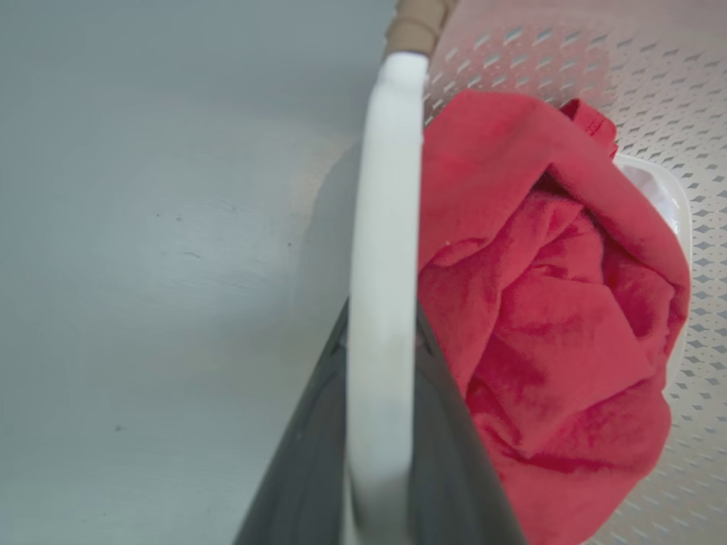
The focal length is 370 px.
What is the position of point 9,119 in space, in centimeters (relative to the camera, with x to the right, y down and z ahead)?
(-17.3, -7.5, 18.1)

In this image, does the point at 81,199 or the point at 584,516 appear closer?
the point at 584,516

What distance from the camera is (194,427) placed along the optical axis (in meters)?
0.188

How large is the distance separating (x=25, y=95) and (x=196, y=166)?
86 millimetres

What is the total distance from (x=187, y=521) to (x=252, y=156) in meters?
0.197

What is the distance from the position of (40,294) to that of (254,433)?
0.127m

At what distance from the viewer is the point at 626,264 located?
0.495 ft

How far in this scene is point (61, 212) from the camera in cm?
18.6

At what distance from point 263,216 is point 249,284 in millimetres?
38

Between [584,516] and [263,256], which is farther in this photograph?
[263,256]

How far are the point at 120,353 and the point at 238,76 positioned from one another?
156 millimetres

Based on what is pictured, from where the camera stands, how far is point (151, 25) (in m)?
0.193

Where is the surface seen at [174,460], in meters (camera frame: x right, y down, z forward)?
(-0.096, 0.096, 0.185)

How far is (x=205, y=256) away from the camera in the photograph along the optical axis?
0.656ft

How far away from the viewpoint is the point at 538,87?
0.173 meters

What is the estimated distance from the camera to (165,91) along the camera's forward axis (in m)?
0.196

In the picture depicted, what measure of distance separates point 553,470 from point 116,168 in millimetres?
244

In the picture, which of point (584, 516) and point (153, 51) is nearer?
point (584, 516)

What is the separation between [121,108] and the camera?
0.630ft

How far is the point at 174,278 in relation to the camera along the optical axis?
19.6 cm

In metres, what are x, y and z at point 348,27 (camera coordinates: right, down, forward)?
(-0.008, -0.138, 0.212)
